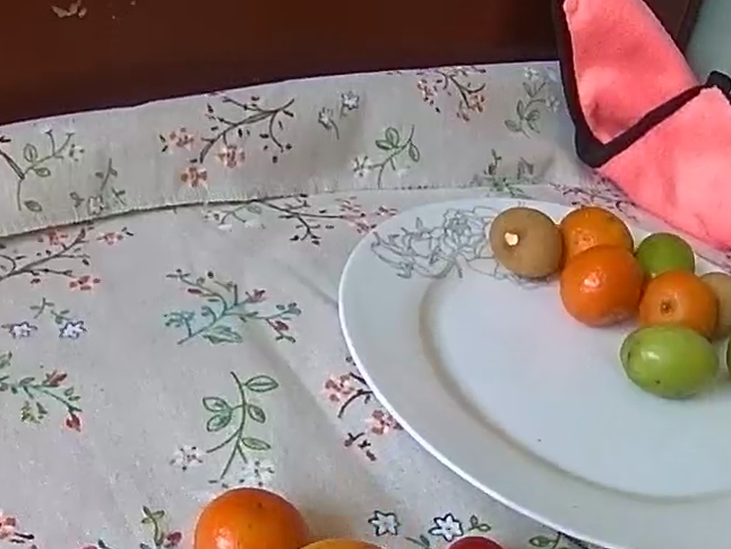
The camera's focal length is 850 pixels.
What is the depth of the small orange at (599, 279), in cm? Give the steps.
Real size: about 3.0 cm
Opposite edges: (592, 248), (611, 324)
Apparent size = sqrt((611 - 592)^2 + (324 - 248)^2) = 78 px
Depth = focal length * real size / apparent size = 850 * 3.0 / 78 = 32.7 cm
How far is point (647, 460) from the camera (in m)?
0.27
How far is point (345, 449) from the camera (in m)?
0.26
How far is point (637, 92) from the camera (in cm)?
42.3
